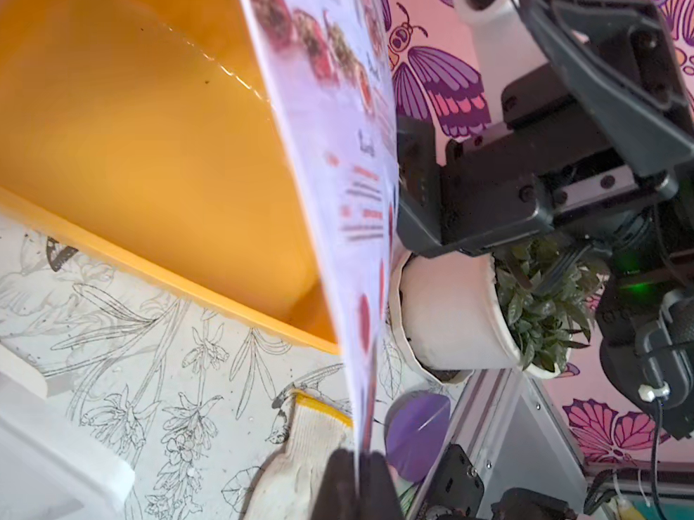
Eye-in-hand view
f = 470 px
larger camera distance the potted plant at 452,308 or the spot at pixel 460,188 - the potted plant at 452,308
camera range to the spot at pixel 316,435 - 45.1 centimetres
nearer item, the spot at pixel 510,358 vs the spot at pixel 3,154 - the spot at pixel 3,154
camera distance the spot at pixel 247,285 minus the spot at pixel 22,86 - 9.5 centimetres
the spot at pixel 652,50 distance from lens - 17.0 centimetres
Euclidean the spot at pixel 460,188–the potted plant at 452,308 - 27.5 centimetres
